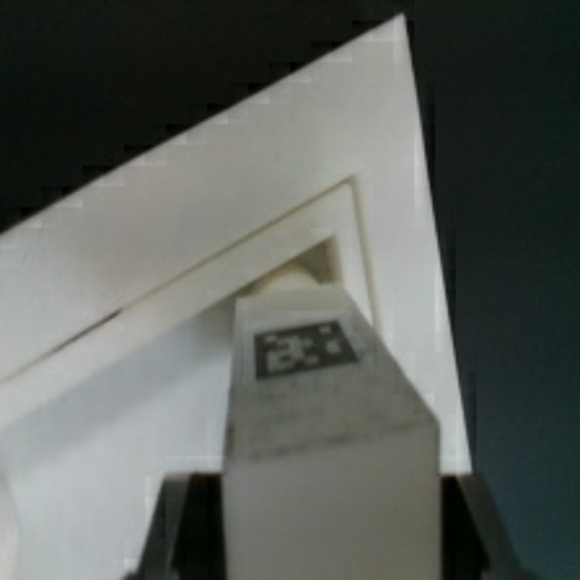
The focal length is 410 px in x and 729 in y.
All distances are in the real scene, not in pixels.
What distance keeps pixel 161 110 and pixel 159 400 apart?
5.7cm

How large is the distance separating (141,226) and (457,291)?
0.370ft

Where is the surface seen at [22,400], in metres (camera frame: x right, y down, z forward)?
(-0.076, 0.018, 0.115)

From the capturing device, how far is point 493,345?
0.524 feet

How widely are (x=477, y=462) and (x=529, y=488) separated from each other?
0.98 inches

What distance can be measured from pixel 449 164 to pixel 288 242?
68 millimetres

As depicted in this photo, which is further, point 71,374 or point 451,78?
point 451,78

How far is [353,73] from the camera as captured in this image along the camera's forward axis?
11.8cm

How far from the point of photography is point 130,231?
0.111 m

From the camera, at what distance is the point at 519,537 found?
6.69 inches

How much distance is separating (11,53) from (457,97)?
5.91 inches

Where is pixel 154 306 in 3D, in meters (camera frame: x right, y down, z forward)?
(-0.040, 0.003, 0.116)

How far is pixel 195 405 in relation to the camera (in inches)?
5.88

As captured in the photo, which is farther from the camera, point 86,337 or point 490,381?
point 490,381

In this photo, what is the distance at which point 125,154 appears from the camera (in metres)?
0.136

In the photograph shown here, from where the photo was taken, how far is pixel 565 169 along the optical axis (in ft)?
0.513

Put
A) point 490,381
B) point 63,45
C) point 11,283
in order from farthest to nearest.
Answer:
point 490,381, point 63,45, point 11,283

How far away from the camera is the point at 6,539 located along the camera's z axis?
0.140 meters

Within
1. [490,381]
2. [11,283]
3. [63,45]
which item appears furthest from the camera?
[490,381]

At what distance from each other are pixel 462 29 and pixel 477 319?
0.061m

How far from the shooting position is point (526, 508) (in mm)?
169

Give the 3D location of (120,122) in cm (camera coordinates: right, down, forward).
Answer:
(-5.7, -3.0, 13.5)
